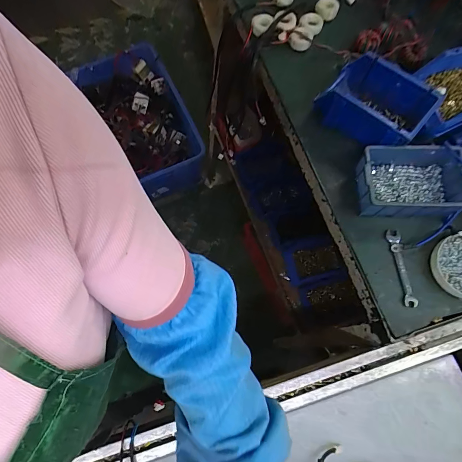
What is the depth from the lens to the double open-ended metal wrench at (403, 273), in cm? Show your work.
Opposite edges: (391, 230), (412, 307)
Actual span across the line of sight ≈ 12.5 cm
Apparent span = sqrt((412 - 391)^2 + (307 - 230)^2) = 80 px
Focal length ≈ 310 px
Distance from the camera = focal length * actual span / apparent span = 310 * 12.5 / 80 = 48.4 cm
